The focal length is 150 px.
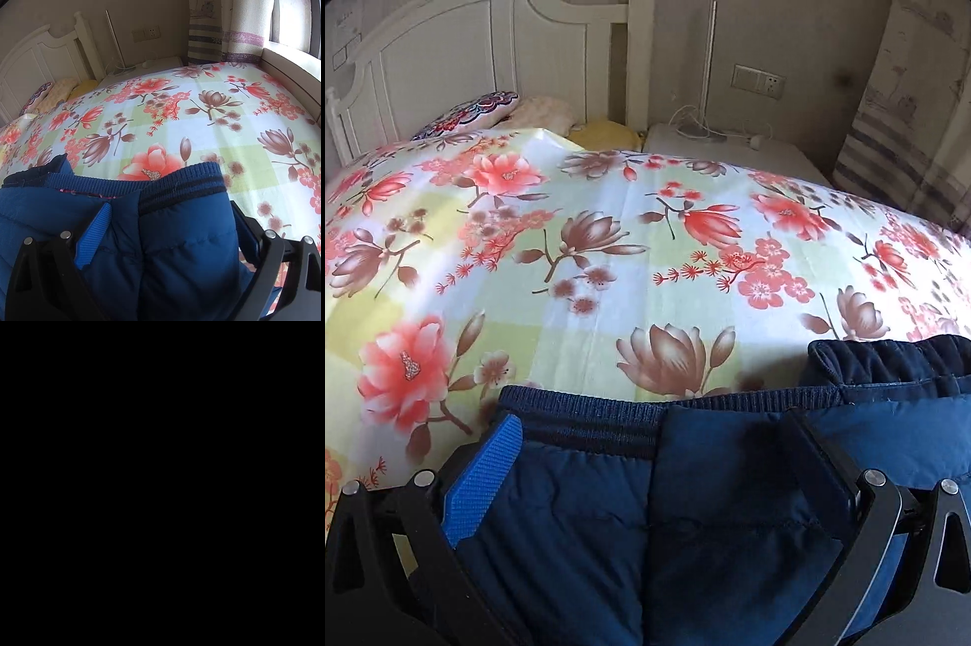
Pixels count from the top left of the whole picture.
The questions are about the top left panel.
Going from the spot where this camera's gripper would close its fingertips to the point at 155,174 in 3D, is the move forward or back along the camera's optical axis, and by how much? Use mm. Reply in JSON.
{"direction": "forward", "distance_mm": 29}

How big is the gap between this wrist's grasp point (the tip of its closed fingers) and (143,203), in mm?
30

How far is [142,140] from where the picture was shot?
0.19 meters

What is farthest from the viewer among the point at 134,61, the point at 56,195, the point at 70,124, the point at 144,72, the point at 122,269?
the point at 134,61

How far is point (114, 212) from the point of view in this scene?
111mm

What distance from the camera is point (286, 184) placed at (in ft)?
0.38

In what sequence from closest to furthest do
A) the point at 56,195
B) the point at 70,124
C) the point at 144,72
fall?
1. the point at 56,195
2. the point at 70,124
3. the point at 144,72

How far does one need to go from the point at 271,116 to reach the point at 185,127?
5.22 inches

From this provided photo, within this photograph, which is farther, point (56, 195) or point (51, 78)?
point (51, 78)

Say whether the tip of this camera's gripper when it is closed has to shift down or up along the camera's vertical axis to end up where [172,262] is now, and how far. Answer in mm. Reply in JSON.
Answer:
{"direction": "down", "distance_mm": 22}

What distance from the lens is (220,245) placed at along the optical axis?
7.5 cm

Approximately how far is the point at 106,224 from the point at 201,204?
0.07 m

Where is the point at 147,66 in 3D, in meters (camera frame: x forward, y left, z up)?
(0.753, 0.082, 0.538)

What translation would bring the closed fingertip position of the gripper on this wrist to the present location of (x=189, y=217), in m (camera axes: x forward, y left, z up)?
(-0.043, -0.009, 0.005)

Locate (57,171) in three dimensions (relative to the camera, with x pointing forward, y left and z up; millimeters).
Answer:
(149, 122, -13)

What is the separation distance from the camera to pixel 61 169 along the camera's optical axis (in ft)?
0.50

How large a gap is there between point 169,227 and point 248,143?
13.2cm

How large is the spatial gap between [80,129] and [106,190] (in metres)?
0.17

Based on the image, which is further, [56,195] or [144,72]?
[144,72]

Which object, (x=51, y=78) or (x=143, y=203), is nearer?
(x=143, y=203)

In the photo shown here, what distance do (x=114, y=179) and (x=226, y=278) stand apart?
0.470 ft

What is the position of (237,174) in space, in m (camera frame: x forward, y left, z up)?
(0.137, -0.076, -0.014)

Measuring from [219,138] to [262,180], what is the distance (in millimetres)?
71

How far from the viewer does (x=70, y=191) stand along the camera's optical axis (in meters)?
0.13

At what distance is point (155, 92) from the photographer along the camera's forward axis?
261 mm

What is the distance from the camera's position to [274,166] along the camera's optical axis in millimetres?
131

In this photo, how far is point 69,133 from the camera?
0.25 meters
